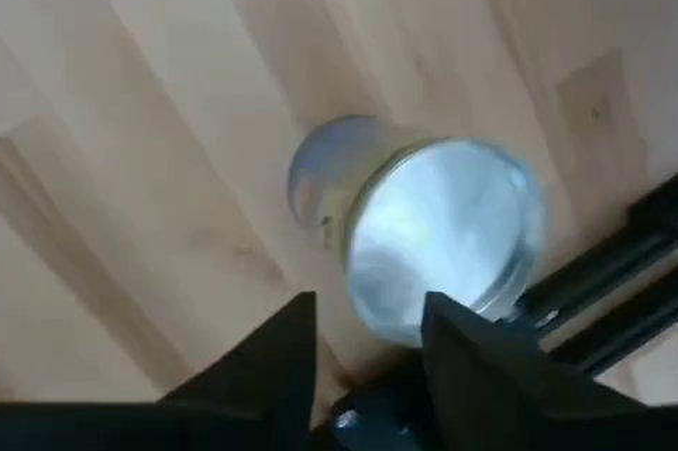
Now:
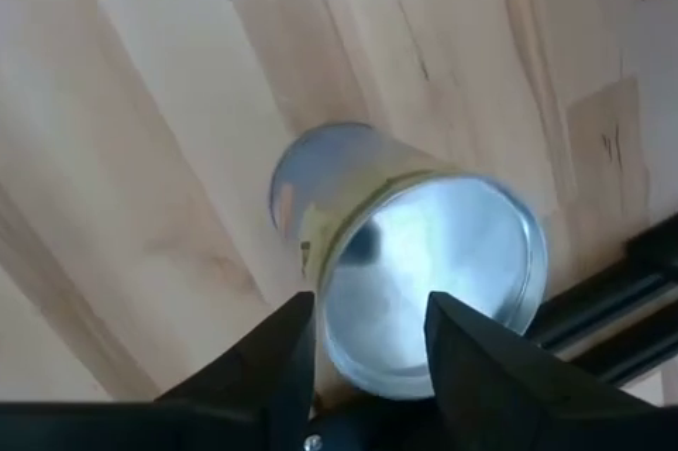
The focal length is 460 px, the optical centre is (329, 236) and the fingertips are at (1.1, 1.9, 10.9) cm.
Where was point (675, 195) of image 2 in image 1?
[673, 159]
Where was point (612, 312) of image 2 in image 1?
[623, 273]
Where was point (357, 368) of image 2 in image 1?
[395, 328]
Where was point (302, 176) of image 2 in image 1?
[317, 163]
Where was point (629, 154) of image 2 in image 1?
[622, 125]
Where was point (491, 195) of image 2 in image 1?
[483, 156]
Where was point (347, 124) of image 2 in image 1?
[353, 117]
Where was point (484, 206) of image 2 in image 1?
[477, 167]
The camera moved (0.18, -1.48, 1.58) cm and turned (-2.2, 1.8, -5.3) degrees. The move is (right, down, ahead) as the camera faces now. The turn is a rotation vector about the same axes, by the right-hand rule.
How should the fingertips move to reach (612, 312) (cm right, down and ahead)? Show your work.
Same point in image 1: (623, 273)
Lens distortion: small
Without the rotation = (623, 273) rotated by (2.2, -1.8, 5.3) degrees = (598, 280)
Shift in y = 280 - 312 = -32 px
Pixels from centre = 280 - 236 = 44 px
Depth = (focal length × move down - pixels from centre × move ahead) / shift = (460 × (-1.48) - 44 × 1.58) / (-32) = (-680.8 - 69.52) / (-32) = -750.32 / (-32) = 23.4 cm
Right of the camera ≈ 14.6 cm
Down from the camera ≈ 3.9 cm
From the fingertips = (right, down, depth) - fingertips = (14.6, 3.9, 23.4) - (1.1, 1.9, 10.9) = (13.5, 2.0, 12.5) cm
Between the fingers? no
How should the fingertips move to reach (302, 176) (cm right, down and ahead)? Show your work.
Same point in image 1: (317, 163)
Lens distortion: small
Without the rotation = (317, 163) rotated by (2.2, -1.8, 5.3) degrees = (310, 143)
Shift in y = 143 - 176 = -33 px
Pixels from centre = 143 - 236 = -93 px
Depth = (focal length × move down - pixels from centre × move ahead) / shift = (460 × (-1.48) - (-93) × 1.58) / (-33) = (-680.8 - (-146.94)) / (-33) = -533.86 / (-33) = 16.2 cm
Right of the camera = (x - centre x) × depth / focal length = (302 - 329) × 16.2 / 460 = -1.0 cm
Down from the camera = (y - centre y) × depth / focal length = (176 - 236) × 16.2 / 460 = -2.1 cm
From the fingertips = (right, down, depth) - fingertips = (-1.0, -2.1, 16.2) - (1.1, 1.9, 10.9) = (-2.1, -4.0, 5.3) cm
Between the fingers? no
